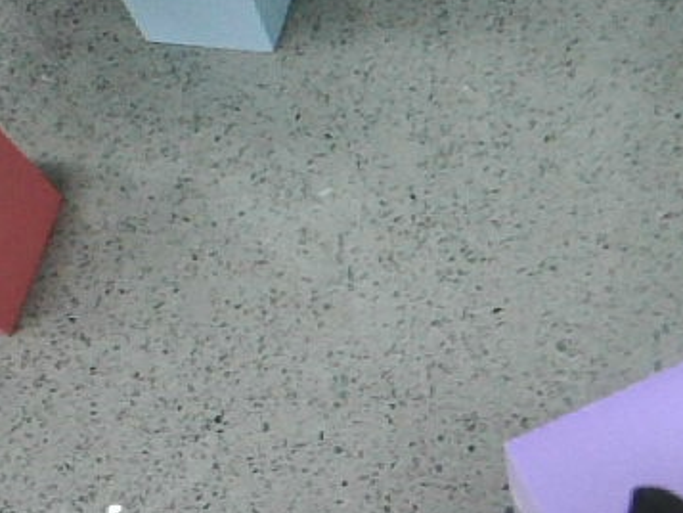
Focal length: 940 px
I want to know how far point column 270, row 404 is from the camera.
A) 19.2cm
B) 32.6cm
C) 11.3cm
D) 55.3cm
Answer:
B) 32.6cm
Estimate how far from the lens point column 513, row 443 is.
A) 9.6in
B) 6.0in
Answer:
A) 9.6in
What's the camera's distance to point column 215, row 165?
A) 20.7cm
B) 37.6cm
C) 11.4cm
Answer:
B) 37.6cm
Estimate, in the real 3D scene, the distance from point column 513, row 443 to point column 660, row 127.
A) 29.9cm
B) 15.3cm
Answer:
B) 15.3cm
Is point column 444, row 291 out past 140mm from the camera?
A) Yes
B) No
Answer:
A) Yes
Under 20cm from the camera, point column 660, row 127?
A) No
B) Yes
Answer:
A) No
